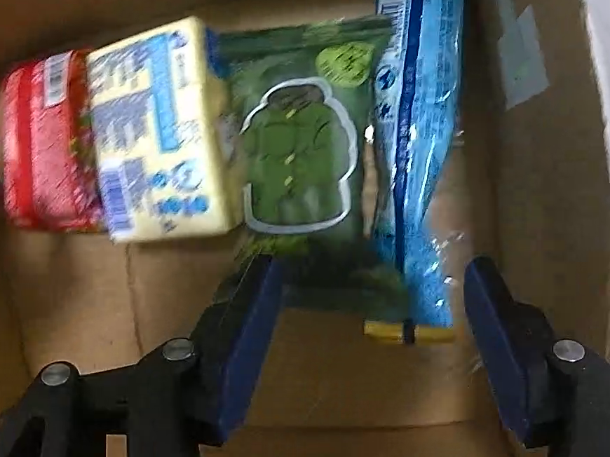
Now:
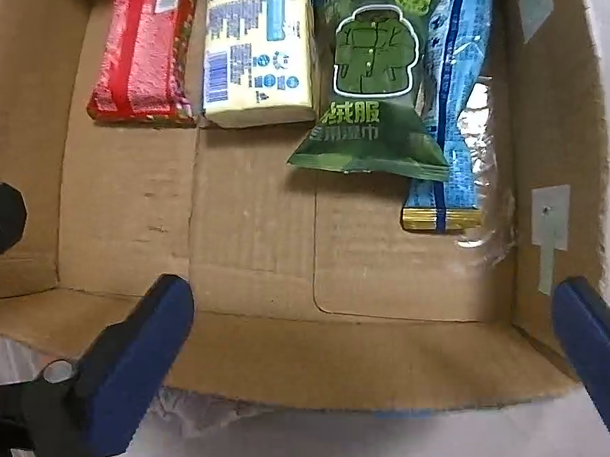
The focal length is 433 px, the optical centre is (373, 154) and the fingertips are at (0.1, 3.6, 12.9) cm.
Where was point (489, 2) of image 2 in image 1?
[456, 42]
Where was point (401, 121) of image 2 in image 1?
[339, 256]
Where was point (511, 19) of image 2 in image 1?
[489, 61]
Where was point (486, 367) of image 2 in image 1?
out of view
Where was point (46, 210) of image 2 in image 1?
[3, 335]
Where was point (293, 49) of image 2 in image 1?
[194, 159]
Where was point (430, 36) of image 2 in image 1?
[378, 101]
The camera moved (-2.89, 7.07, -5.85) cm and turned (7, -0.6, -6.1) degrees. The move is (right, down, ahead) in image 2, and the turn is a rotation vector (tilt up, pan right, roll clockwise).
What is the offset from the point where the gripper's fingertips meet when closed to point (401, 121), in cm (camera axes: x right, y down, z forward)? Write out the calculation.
Same point in image 1: (339, 256)
Lens distortion: small
With the camera's turn undone = (339, 256) rotated by (-7, 0.6, 6.1) degrees = (328, 309)
Parallax in y = 309 - 121 = 188 px
Pixels from centre = 309 - 154 = 155 px
Depth = (focal length * move down - pixels from centre * move ahead) / parallax = (433 * 7.07 - 155 * (-5.85)) / 188 = (3061.31 - (-906.75)) / 188 = 3968.06 / 188 = 21.1 cm
Right of the camera = (x - centre x) * depth / focal length = (401 - 373) * 21.1 / 433 = 1.4 cm
Down from the camera = (y - centre y) * depth / focal length = (121 - 154) * 21.1 / 433 = -1.6 cm
From the fingertips = (right, down, depth) - fingertips = (1.4, -1.6, 21.1) - (0.1, 3.6, 12.9) = (1.3, -5.2, 8.2) cm
If I closed now, would that point be between the fingertips? no
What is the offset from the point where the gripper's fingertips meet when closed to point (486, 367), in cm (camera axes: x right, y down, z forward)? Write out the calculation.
Same point in image 1: out of view, so can't triangulate
Estimated depth ≈ 16.7 cm
Right of the camera ≈ 4.9 cm
Down from the camera ≈ 9.3 cm
From the fingertips = (right, down, depth) - fingertips = (4.9, 9.3, 16.7) - (0.1, 3.6, 12.9) = (4.8, 5.7, 3.8) cm
If I closed now, would that point be between the fingertips? no
